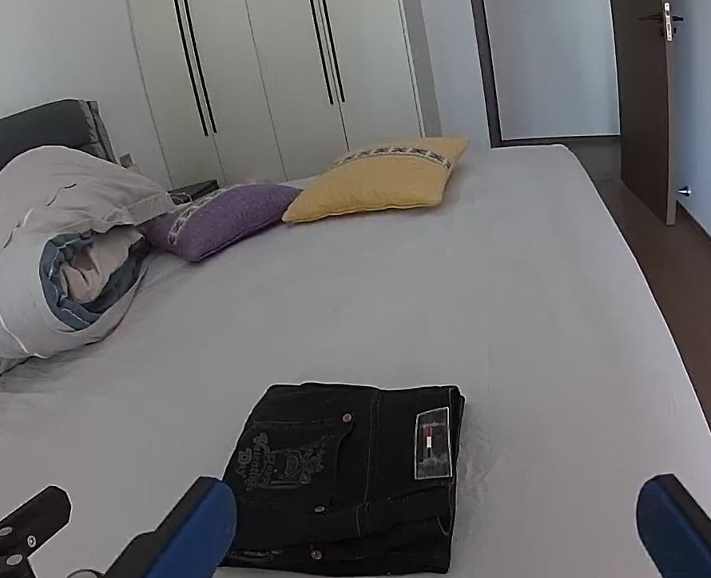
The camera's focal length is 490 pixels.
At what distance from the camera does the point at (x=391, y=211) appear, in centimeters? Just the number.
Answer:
114.8
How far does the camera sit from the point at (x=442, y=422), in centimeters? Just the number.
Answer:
48.1
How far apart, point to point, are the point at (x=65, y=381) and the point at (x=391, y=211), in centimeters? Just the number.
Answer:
81.9
